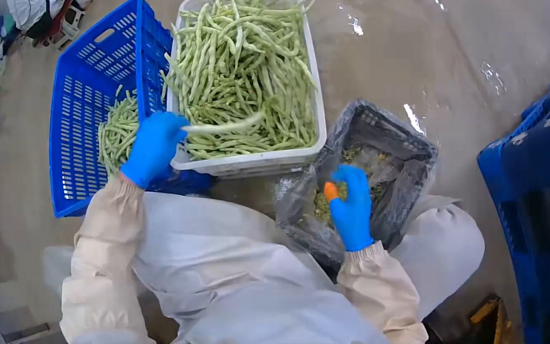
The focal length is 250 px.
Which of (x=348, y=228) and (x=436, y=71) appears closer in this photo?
(x=348, y=228)

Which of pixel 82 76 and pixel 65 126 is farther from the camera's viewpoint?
pixel 82 76

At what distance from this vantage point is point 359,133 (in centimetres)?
73.2

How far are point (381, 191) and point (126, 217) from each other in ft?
2.28

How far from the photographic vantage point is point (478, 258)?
30.6 cm

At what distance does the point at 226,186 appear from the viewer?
2.703 ft

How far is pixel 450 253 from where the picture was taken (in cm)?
32.5

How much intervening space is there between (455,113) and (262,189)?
2.377 feet

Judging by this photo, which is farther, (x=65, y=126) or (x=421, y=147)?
(x=65, y=126)

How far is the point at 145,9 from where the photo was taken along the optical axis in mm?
604

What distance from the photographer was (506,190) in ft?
1.72

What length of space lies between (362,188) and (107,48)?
0.98 meters

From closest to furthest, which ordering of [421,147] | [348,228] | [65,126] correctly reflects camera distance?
[348,228]
[421,147]
[65,126]

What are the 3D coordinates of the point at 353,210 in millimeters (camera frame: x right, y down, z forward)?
(125, 61, 388)

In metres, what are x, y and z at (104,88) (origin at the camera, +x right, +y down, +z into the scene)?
(-0.750, -0.356, 0.885)

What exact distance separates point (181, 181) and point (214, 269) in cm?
31.2

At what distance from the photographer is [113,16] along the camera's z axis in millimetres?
606

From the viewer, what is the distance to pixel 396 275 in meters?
0.34

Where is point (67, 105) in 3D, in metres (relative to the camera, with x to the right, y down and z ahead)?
(-0.763, -0.232, 0.672)

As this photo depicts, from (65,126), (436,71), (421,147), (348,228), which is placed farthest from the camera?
(436,71)

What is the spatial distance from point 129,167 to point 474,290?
3.701ft

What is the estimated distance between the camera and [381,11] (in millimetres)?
807

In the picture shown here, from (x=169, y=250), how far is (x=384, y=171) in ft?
2.11
